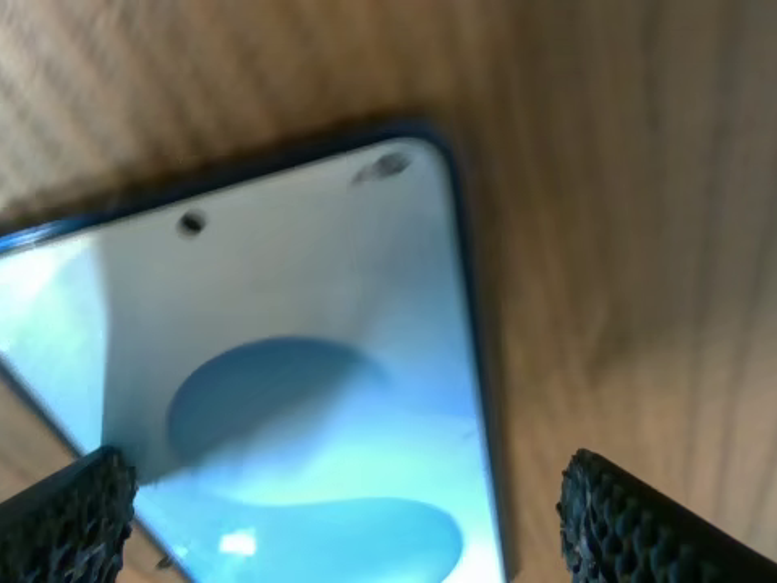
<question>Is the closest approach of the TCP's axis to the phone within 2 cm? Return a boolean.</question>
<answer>false</answer>
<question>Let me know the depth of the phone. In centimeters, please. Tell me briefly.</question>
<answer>The z-distance from the camera to the phone is 8.6 cm.</answer>
